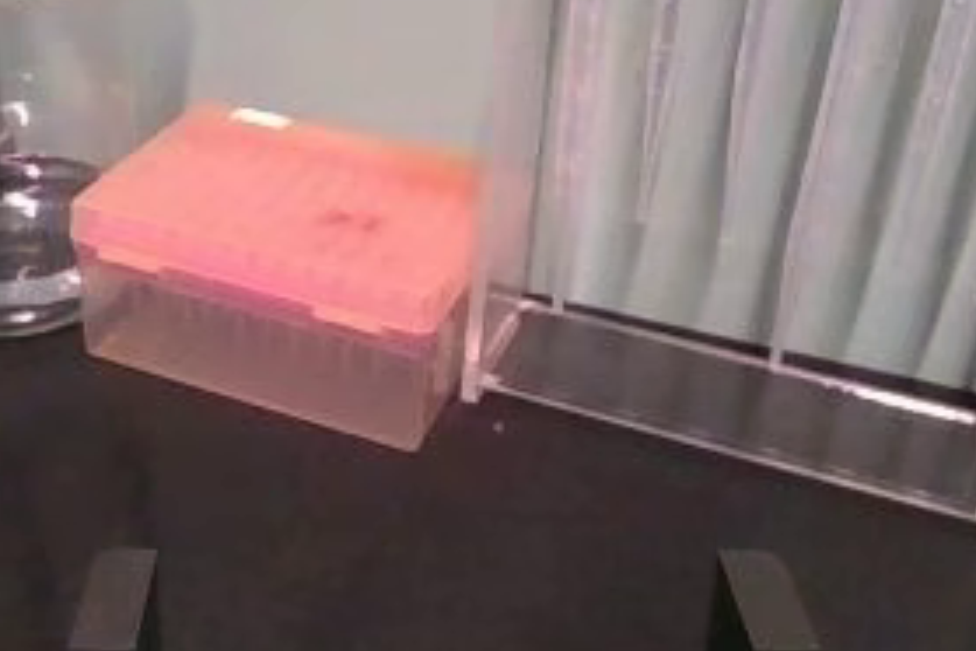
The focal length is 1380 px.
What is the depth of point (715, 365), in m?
0.430
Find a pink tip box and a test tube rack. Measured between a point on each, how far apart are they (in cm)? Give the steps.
Pink tip box: pixel (278, 260), depth ≈ 38.7 cm
Test tube rack: pixel (827, 47), depth ≈ 39.6 cm
Difference across the image ≈ 16.8 cm
Depth difference = 39.6 - 38.7 = 0.9 cm
Distance = sqrt(difference across the image^2 + depth difference^2) = sqrt(16.8^2 + 0.9^2) = 16.8 cm
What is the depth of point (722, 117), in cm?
41.7
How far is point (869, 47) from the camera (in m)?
0.389
